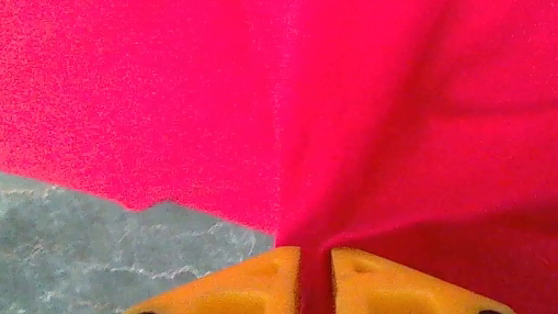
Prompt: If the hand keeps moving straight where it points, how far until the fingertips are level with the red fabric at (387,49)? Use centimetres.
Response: Along the tool axis, the red fabric sits beyond the tool tip by 2.8 cm.

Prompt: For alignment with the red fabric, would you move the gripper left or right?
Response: In the photo, the red fabric is found to the right of the gripper.

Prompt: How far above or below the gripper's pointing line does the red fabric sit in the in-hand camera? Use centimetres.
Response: To bring the jaws onto the red fabric vertically in the wrist view, the gripper should travel 4.0 cm up.

